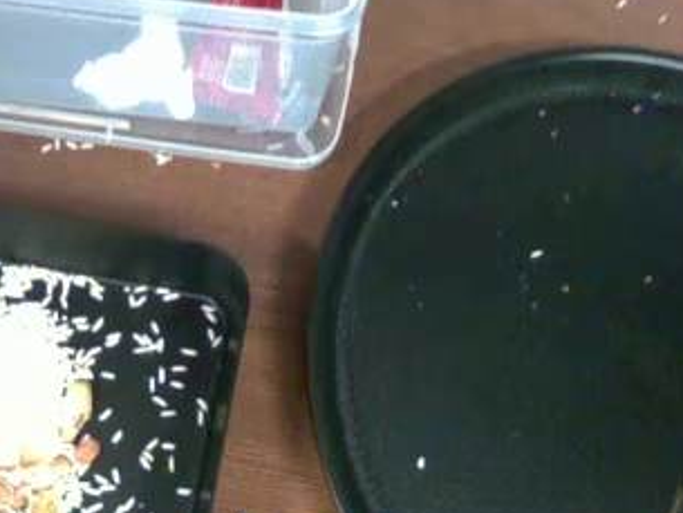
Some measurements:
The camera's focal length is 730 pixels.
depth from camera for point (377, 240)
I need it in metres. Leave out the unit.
0.365
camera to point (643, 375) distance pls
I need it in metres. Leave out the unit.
0.360
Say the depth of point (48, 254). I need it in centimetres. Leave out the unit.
33.2
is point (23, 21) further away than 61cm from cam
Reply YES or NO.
NO
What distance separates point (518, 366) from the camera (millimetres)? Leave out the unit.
353
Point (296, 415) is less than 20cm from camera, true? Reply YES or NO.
NO
